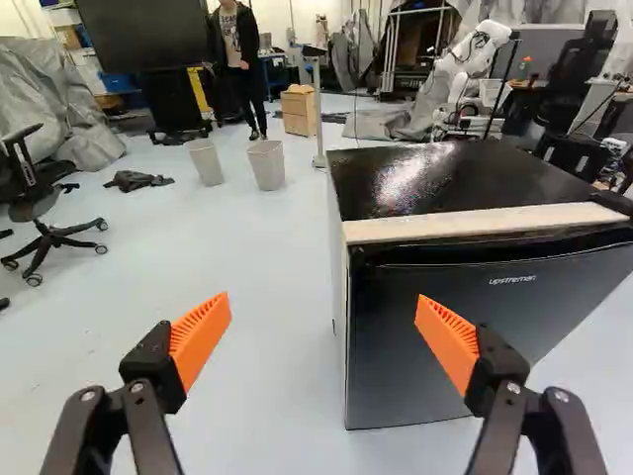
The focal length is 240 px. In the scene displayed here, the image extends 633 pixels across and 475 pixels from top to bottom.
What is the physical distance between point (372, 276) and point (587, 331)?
1302 mm

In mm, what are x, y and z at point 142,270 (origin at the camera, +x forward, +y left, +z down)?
(1436, 1127, 140)

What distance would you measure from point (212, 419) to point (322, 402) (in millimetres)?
383

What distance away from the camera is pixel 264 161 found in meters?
1.91

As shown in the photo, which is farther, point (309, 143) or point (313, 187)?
point (309, 143)

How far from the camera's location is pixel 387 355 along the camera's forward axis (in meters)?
0.46

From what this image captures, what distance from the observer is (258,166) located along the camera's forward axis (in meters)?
1.94

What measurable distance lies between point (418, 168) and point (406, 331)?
12.89 inches

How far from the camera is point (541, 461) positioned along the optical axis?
0.09 m

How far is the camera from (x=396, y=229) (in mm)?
338

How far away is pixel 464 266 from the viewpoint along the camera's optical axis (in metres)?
0.31

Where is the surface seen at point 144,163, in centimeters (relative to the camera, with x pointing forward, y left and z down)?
(301.9, 235.2, -109.1)

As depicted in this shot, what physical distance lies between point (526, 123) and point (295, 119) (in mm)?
2606

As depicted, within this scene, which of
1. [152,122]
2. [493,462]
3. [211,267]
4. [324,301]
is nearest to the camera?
[493,462]

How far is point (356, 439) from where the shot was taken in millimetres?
745

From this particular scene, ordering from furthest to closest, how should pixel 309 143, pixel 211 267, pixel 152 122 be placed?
1. pixel 152 122
2. pixel 309 143
3. pixel 211 267

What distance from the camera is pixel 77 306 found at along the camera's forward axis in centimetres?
124.4

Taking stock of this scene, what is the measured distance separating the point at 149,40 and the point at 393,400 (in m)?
4.18

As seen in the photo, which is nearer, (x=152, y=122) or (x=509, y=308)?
(x=509, y=308)

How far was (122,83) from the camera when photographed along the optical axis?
374.3 centimetres

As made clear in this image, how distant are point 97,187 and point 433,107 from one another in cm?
381.7

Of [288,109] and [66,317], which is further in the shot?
[288,109]

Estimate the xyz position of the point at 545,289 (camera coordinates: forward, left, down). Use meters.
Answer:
(0.360, -0.339, 0.064)
